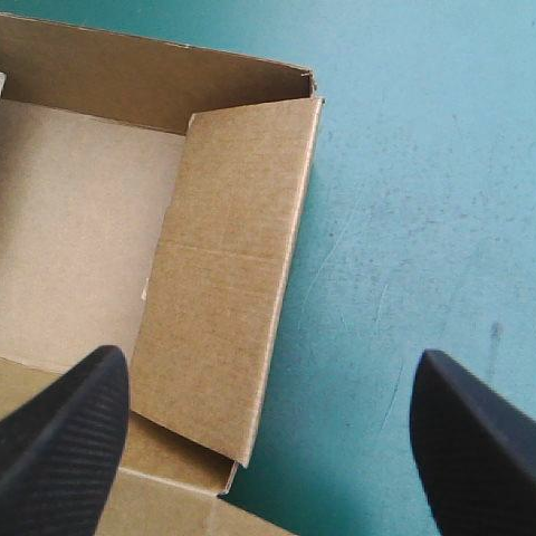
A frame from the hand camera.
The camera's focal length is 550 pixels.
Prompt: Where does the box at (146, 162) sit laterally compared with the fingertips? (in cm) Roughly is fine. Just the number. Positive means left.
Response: 8

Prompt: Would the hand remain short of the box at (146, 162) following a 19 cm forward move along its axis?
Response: Yes

